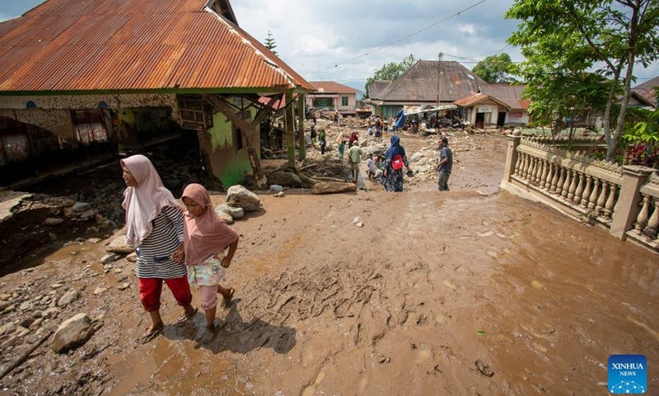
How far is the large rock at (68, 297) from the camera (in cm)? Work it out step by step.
Edge pixels: (57, 304), (79, 292)
Actual size ~ 29.3 cm
Size in pixels = sqrt((79 - 57)**2 + (304 - 292)**2) = 25 px
Focal length ~ 310 px
Depth = focal length * actual size / size in pixels = 310 * 29.3 / 25 = 363.3 cm
